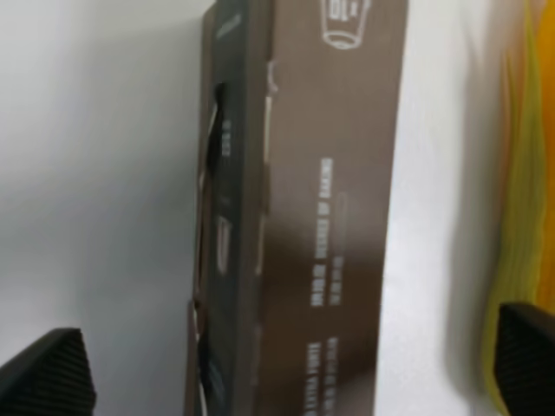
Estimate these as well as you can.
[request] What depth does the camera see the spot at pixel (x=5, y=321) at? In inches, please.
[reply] 5.8
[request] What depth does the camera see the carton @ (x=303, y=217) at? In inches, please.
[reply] 3.9
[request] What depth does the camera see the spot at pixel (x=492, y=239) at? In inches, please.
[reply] 8.9
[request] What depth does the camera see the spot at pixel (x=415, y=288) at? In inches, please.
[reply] 8.3
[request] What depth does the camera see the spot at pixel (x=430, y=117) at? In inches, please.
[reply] 8.1
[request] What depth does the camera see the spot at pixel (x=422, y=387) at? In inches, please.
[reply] 8.6
